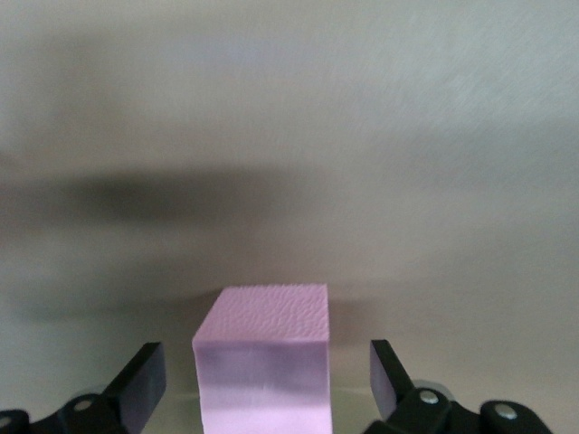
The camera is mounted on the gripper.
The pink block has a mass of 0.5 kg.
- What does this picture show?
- A pink block sits between the two black fingers of a gripper, in front of a plain, pale grey surface with soft shadows.
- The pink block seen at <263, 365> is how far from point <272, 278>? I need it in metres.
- Approximately 0.063 meters.
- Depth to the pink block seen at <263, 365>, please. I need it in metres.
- Approximately 0.141 meters.
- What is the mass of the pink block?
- 0.5 kg
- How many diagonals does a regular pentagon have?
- Five diagonals
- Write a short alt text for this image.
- A pink block between two black gripper fingers against a pale background.
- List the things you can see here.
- A pink block, two black gripper fingers with metal screws, and a pale grey surface.
